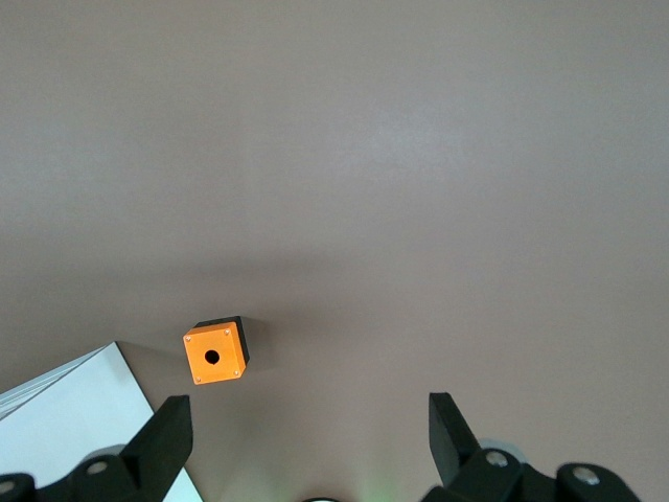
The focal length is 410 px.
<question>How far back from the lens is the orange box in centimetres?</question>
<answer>60.7 cm.</answer>
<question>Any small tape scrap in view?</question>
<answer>No.</answer>
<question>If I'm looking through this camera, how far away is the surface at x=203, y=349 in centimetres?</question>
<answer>59.7 cm.</answer>
